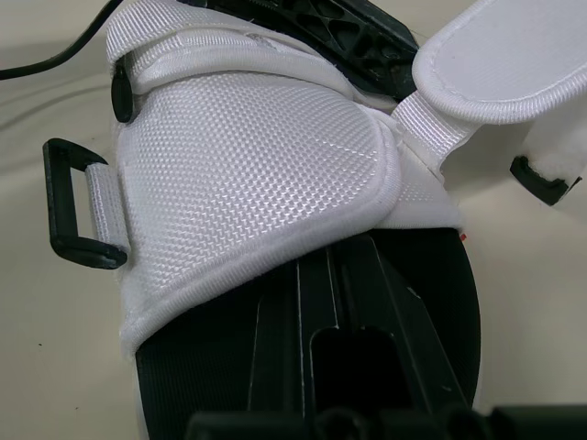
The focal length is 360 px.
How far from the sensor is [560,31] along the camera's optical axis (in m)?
0.092

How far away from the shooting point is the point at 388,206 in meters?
0.078

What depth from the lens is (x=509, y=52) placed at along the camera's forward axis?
0.095 m

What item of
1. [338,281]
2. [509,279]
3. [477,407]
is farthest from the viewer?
[509,279]

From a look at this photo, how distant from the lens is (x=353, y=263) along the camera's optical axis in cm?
6.7

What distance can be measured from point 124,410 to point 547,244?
14.7 cm

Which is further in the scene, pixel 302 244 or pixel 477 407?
pixel 477 407

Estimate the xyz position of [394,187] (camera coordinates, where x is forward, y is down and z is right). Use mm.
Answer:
(81, -8, 23)

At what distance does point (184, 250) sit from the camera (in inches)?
2.90

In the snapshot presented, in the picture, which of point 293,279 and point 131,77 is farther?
point 131,77

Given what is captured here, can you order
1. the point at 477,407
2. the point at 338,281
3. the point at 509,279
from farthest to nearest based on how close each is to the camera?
the point at 509,279 → the point at 477,407 → the point at 338,281

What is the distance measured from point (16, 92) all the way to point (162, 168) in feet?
0.656

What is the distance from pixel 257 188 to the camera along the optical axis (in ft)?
0.239

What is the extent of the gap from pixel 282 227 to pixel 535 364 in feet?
0.280

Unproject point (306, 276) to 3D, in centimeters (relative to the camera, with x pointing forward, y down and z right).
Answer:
(6.5, 1.0, 0.2)

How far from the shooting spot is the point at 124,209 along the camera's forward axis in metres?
0.088

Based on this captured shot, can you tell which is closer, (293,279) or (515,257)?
(293,279)

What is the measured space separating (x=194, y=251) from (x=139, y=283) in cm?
1.8

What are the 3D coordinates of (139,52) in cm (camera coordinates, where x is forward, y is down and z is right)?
(9.3, -4.4, -4.0)

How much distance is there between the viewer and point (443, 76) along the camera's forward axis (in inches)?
3.81

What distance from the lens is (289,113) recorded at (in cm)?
8.5

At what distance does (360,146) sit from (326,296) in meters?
0.039

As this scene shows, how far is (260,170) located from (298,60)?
0.040 meters
